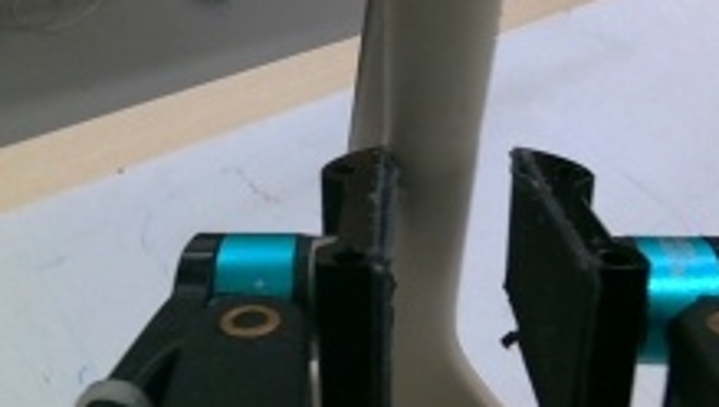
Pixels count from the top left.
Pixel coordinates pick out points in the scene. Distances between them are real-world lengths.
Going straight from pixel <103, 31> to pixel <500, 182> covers 142cm.
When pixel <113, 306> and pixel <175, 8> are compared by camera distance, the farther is pixel <175, 8>.
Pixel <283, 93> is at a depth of 49cm.
